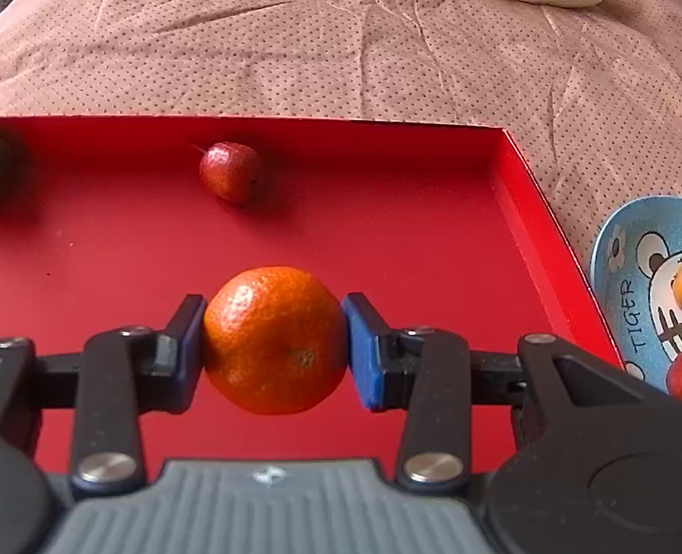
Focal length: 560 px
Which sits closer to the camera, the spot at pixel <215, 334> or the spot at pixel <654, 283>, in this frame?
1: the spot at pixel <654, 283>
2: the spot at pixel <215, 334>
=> 2
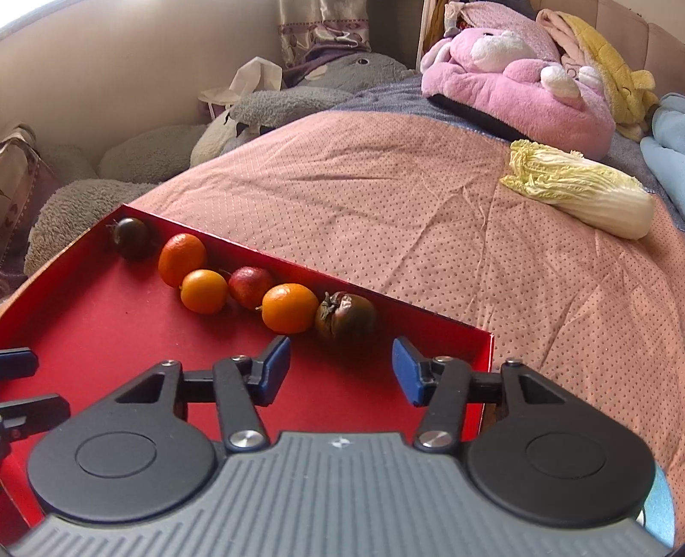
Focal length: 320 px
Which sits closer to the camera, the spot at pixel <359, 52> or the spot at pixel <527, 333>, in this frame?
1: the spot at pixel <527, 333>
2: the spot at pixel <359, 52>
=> 1
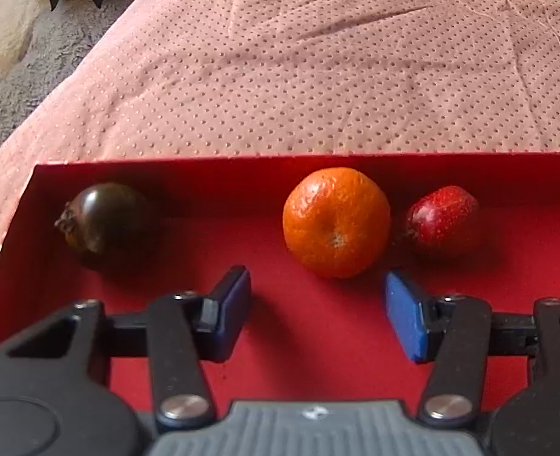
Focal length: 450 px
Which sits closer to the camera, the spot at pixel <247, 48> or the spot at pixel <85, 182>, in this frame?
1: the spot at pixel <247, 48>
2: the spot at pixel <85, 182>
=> 2
